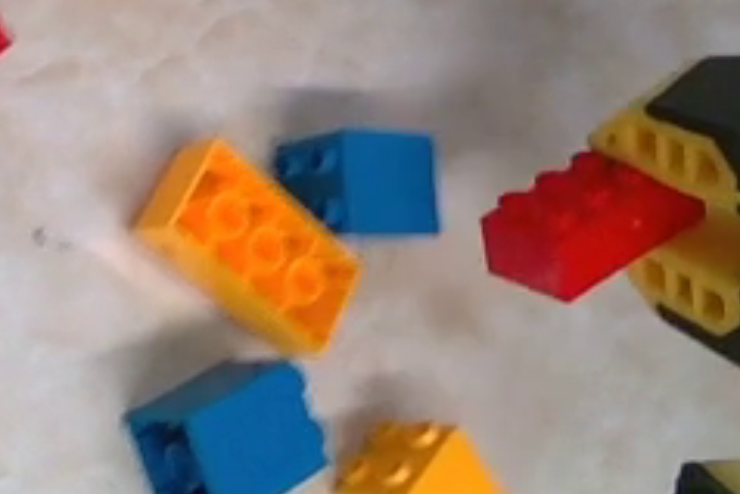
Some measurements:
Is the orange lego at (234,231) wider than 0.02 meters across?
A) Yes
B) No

A)

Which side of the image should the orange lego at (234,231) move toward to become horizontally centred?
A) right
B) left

A)

